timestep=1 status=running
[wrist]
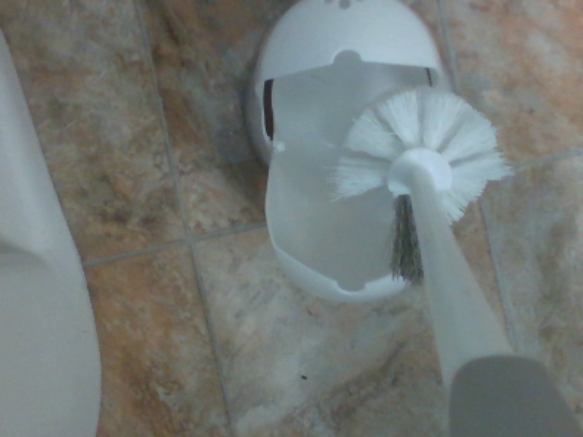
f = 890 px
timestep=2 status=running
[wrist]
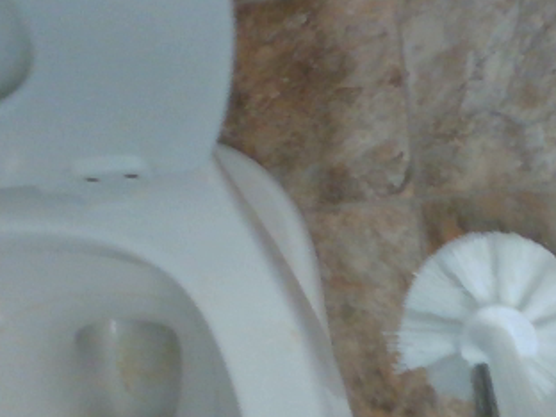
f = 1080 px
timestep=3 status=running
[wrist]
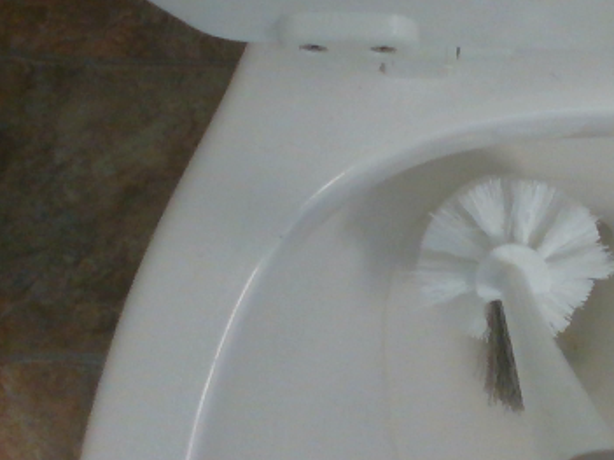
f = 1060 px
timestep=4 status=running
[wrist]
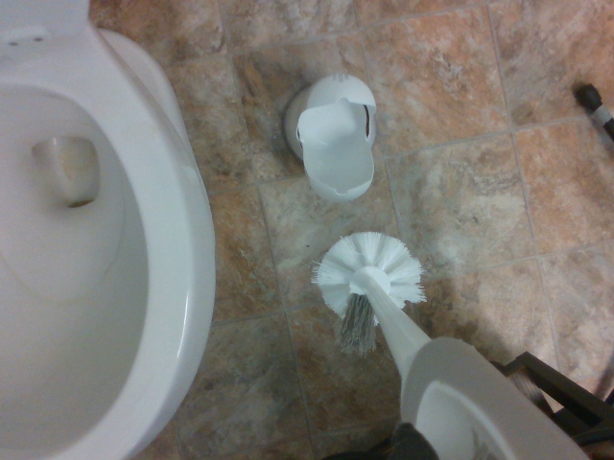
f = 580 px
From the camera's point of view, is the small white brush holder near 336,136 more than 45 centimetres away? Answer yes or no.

Yes

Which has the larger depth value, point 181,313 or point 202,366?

Point 202,366

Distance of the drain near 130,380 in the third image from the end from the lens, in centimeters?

78.8 centimetres

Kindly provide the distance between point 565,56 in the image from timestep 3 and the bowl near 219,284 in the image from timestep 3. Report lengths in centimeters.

13.1 centimetres

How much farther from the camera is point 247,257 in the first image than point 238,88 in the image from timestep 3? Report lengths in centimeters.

26.2 centimetres

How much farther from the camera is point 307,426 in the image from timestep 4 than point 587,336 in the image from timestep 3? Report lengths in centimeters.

32.5 centimetres

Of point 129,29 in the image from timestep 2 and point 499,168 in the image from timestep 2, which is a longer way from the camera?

Point 499,168 in the image from timestep 2

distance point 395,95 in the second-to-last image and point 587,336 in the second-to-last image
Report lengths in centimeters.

26.0 centimetres

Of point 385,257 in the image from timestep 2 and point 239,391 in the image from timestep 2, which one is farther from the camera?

Point 385,257 in the image from timestep 2

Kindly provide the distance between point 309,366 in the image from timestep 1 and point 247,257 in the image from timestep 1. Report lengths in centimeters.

8.4 centimetres

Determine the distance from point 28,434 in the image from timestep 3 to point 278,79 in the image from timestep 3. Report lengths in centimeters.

43.4 centimetres

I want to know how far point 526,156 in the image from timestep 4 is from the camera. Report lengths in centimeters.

87.2 centimetres

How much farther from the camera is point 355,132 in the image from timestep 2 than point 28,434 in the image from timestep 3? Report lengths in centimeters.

22.5 centimetres

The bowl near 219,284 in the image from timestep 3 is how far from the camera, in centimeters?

33.7 centimetres

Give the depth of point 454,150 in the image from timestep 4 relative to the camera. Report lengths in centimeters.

86.8 centimetres

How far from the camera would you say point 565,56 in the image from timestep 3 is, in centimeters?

33.2 centimetres

